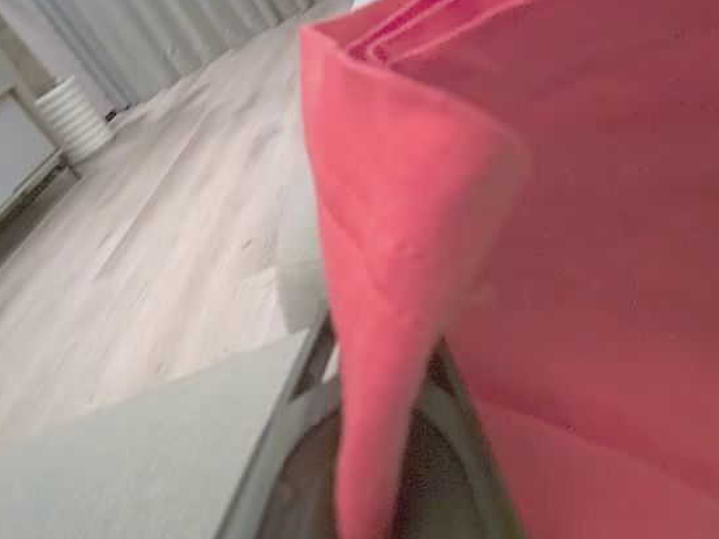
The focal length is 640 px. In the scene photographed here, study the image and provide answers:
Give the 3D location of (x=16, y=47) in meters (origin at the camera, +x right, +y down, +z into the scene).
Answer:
(-1.599, -1.034, 2.966)

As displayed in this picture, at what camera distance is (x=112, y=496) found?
1.073 ft

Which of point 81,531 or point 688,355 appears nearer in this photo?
point 688,355

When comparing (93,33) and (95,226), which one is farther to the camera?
(93,33)

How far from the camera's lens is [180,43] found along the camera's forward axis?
141.19 inches

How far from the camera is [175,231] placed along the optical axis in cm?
176.1

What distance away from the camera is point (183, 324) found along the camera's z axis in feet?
4.308

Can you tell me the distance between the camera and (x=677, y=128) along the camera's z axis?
0.115 meters

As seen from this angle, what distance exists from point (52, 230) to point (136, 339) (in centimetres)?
131.8

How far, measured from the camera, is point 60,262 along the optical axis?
6.785ft

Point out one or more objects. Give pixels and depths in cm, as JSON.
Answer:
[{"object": "pinched red cloth", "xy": [642, 183], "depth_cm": 11.7}]

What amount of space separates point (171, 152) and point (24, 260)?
65.7cm

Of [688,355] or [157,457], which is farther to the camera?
[157,457]

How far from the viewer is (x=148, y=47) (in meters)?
3.619

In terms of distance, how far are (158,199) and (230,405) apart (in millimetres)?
1857

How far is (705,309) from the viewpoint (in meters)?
0.127

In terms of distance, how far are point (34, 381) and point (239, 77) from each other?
5.996 feet

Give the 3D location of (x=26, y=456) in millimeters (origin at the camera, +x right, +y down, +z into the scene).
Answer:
(-216, 122, 423)
